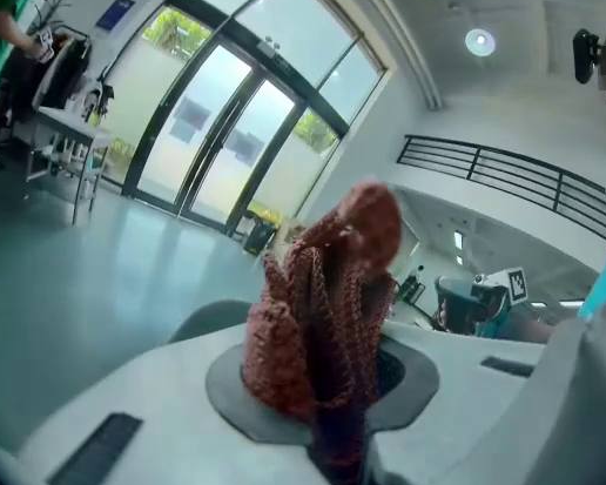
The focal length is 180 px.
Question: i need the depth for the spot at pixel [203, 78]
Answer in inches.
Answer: About 62in

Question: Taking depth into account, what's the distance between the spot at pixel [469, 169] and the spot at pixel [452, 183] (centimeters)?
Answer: About 46cm

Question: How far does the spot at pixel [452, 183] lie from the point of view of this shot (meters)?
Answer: About 2.28m

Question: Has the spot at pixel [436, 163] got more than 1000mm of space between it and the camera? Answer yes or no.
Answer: Yes

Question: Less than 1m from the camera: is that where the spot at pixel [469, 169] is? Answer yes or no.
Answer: No

